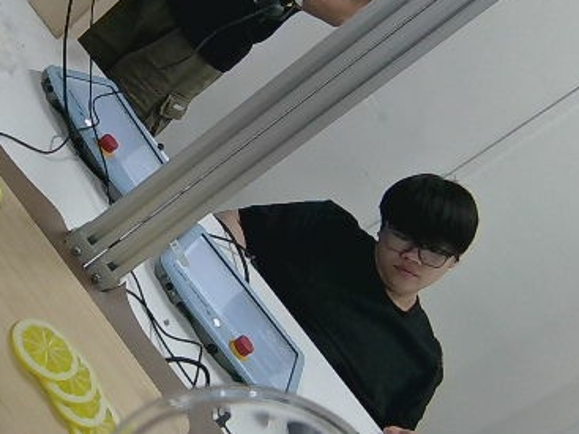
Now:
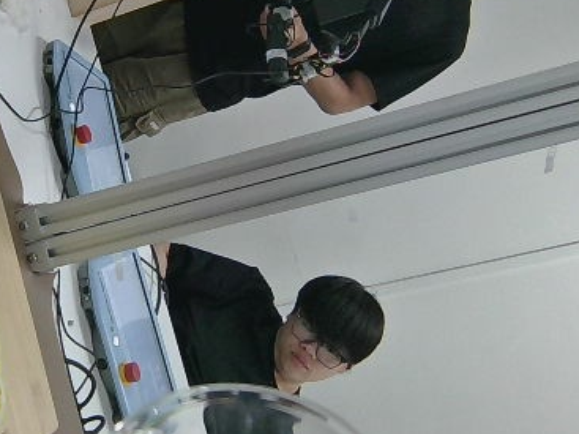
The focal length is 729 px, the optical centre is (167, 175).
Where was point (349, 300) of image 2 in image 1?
[432, 195]
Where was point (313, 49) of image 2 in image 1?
out of view
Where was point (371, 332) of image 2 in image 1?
[466, 216]
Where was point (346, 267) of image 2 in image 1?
[418, 163]
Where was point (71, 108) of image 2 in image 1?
[87, 123]
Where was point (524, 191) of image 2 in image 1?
[566, 19]
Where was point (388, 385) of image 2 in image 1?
[508, 260]
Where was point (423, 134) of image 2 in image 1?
[418, 5]
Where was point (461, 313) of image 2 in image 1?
[551, 162]
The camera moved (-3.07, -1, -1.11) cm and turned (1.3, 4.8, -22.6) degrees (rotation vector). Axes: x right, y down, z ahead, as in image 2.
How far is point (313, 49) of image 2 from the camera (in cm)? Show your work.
In image 1: out of view, so can't triangulate
Depth ≈ 143.7 cm
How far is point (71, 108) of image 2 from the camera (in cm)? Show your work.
In image 1: (87, 123)
Lens distortion: small
Without the rotation = (87, 123) rotated by (-1.3, -4.8, 22.6) degrees = (50, 100)
Parallax in x = 50 − 71 = -21 px
Pixels from centre = 50 − 167 = -117 px
Depth = (focal length × move right − pixels from centre × move ahead) ÷ parallax = (729 × (-3.07) − (-117) × (-1.11)) ÷ (-21) = (-2238.03 − 129.87) ÷ (-21) = -2367.9 ÷ (-21) = 112.8 cm
